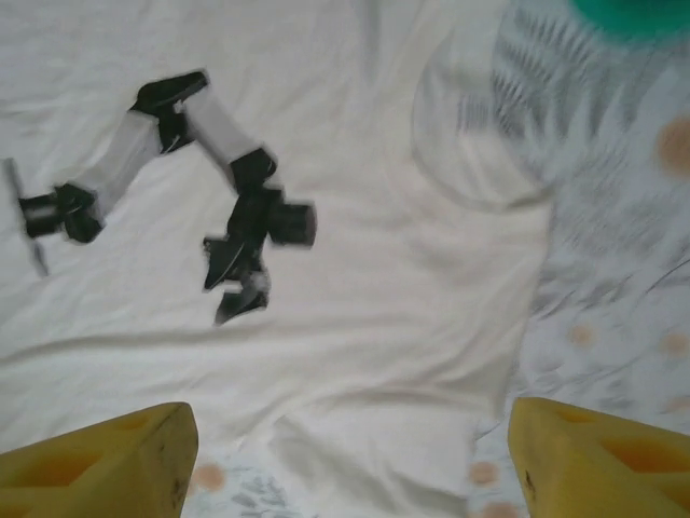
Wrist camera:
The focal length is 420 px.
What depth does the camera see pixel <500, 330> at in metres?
0.310 metres
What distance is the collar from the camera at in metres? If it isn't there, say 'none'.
0.301 metres
